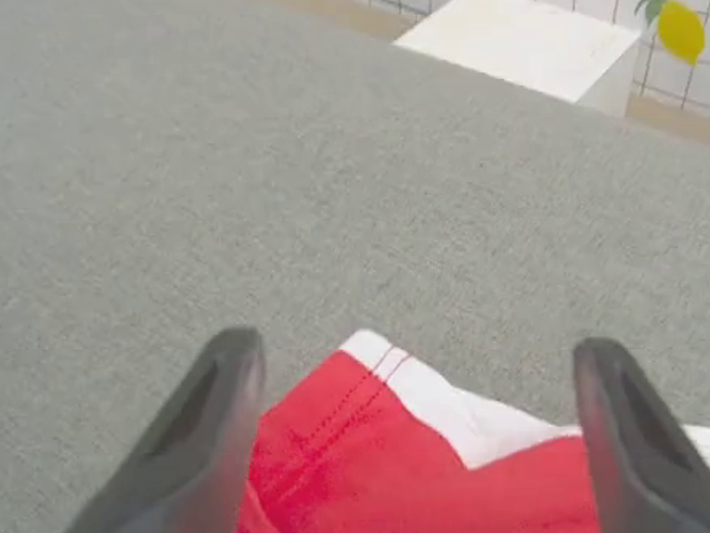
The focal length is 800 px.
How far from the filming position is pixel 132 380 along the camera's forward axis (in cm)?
28.0

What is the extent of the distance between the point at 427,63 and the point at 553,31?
0.491m

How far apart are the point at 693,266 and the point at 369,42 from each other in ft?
0.763

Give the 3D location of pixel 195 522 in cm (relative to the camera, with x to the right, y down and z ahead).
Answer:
(-1.6, 2.6, 8.1)

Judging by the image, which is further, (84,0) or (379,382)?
(84,0)

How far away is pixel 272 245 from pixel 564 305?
4.61 inches

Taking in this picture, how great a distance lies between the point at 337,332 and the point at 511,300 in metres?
0.066

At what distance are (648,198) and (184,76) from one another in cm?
24.6

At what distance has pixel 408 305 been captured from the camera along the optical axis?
0.970 ft

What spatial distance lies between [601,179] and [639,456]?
283mm

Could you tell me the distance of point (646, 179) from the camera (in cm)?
34.8

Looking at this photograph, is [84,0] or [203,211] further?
[84,0]

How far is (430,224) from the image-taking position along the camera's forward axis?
32.9 centimetres

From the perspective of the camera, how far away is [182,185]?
355 mm

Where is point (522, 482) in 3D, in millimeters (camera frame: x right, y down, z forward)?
(42, 53, 194)

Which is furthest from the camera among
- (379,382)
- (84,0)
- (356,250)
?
(84,0)

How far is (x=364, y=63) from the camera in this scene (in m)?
0.430

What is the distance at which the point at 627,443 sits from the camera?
0.085 meters

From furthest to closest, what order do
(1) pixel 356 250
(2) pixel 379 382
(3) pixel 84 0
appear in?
(3) pixel 84 0 > (1) pixel 356 250 > (2) pixel 379 382

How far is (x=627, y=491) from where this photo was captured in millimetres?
81

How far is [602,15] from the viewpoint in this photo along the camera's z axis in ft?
2.843

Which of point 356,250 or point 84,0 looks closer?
point 356,250

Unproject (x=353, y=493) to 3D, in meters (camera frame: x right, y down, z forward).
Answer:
(0.000, 0.057, 0.200)
